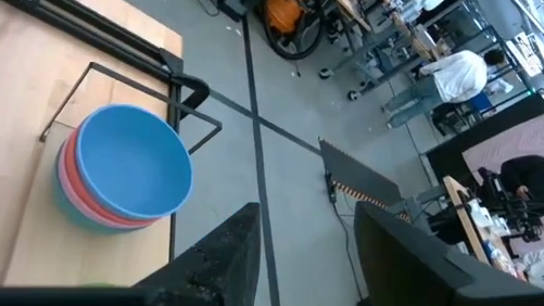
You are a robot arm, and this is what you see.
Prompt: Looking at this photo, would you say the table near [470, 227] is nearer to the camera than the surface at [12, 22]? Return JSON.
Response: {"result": false}

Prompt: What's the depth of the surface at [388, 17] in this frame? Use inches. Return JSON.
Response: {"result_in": 131.0}

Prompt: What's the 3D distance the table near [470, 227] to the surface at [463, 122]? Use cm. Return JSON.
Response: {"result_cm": 380.0}

